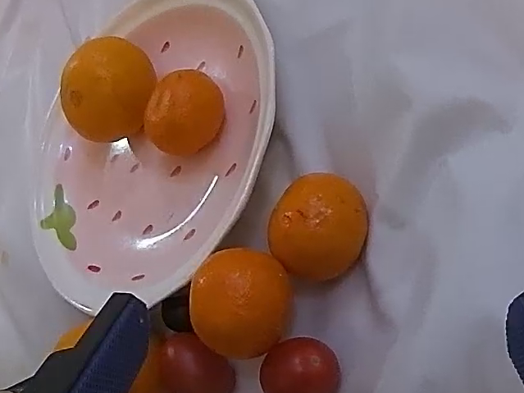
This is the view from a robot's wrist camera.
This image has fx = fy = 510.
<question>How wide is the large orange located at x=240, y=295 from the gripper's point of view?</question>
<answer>roughly 3.8 centimeters</answer>
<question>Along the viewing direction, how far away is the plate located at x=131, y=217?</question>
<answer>Roughly 27.9 centimeters.</answer>
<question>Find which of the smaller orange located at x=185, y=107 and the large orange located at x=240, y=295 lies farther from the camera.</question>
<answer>The smaller orange, I'd say.</answer>
